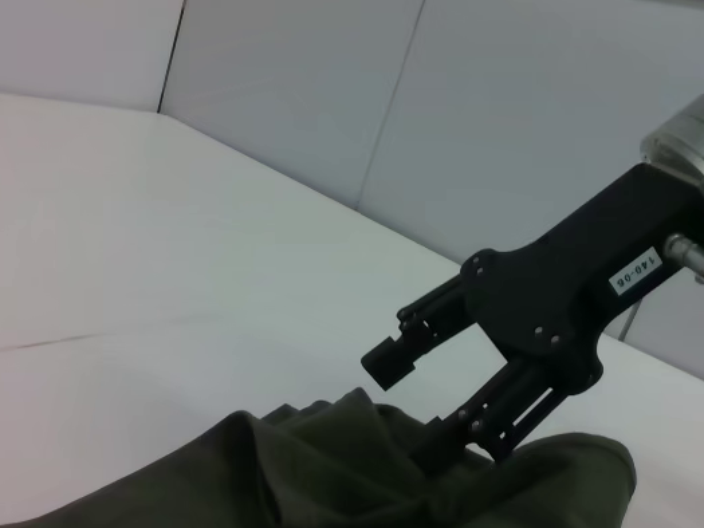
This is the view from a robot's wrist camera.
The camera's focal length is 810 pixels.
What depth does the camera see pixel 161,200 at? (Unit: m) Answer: From where the picture was taken, pixel 161,200 is about 0.854 metres away.
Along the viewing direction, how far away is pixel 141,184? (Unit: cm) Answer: The range from the camera to pixel 141,184 is 88.3 centimetres.
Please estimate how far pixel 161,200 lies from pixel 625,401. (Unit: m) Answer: Measured in 3D, the distance from pixel 161,200 to pixel 625,401 is 0.496 metres.
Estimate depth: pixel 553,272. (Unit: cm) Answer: The distance from the camera to pixel 553,272 is 36.5 centimetres.
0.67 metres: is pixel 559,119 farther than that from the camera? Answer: Yes.
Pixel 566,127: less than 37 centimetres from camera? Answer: No.
